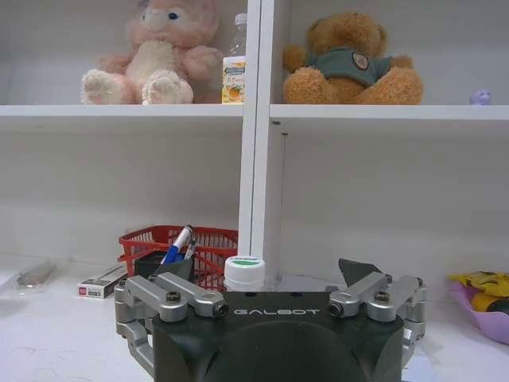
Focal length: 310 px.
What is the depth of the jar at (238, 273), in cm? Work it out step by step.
True span ~ 3.1 cm
Edge pixels: (224, 273), (264, 273)
Span in the image = 264 - 224 = 40 px
Depth = focal length * true span / span in the image = 310 * 3.1 / 40 = 24.0 cm
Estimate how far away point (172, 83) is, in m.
0.494
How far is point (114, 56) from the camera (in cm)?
60.7
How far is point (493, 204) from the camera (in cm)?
60.2
